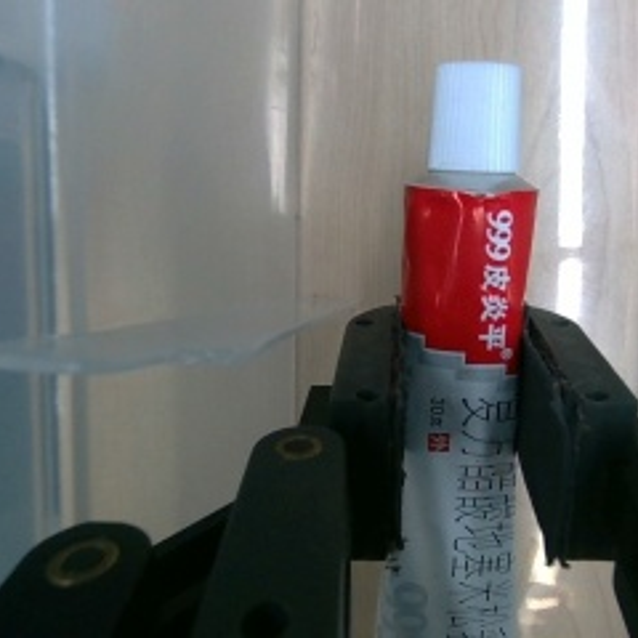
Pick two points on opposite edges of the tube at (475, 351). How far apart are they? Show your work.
Real size ≈ 1.8 cm
Edge pixels: (406, 347), (518, 354)
Apparent size = √((518 - 406)² + (354 - 347)²) = 112 px
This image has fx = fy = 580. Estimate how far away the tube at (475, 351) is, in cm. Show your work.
Distance = focal length · real size / apparent size = 580 · 1.8 / 112 = 9.3 cm
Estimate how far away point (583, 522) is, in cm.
7.6
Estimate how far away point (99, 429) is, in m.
0.149
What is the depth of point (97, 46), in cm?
14.0
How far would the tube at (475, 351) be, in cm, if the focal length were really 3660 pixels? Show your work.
Distance = focal length · real size / apparent size = 3660 · 1.8 / 112 = 58.8 cm
